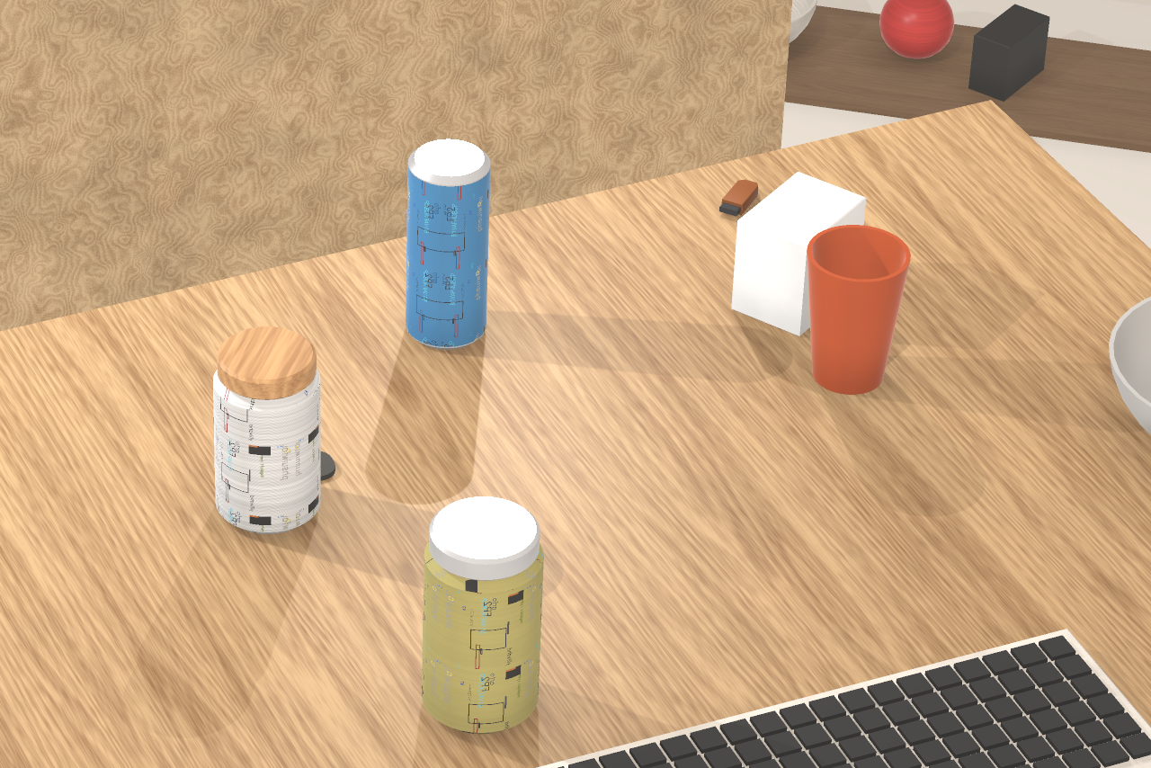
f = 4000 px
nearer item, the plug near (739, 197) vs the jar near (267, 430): the jar
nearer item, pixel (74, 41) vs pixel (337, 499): pixel (337, 499)
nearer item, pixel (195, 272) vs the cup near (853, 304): the cup near (853, 304)
